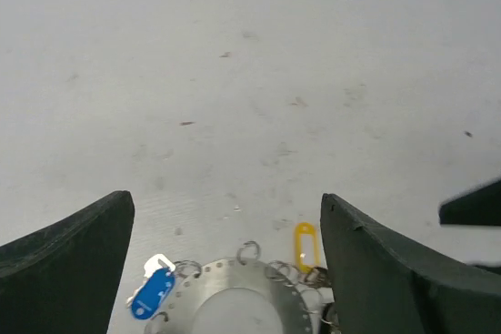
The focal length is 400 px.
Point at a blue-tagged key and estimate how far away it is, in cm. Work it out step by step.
Pixel: (152, 293)
Opposite edges: (138, 319), (167, 258)
Size in the image = √((167 - 138)² + (319 - 258)²) = 68 px
True size ≈ 5.7 cm
Depth = focal length × true size / size in the image = 400 × 5.7 / 68 = 33.5 cm
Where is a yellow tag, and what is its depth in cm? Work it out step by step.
Pixel: (305, 246)
Opposite edges: (304, 222), (309, 270)
Size in the image = √((309 - 304)² + (270 - 222)²) = 48 px
True size ≈ 4.6 cm
Depth = focal length × true size / size in the image = 400 × 4.6 / 48 = 38.3 cm
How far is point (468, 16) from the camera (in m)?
0.510
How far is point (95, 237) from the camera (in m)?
0.110
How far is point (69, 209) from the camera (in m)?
0.364
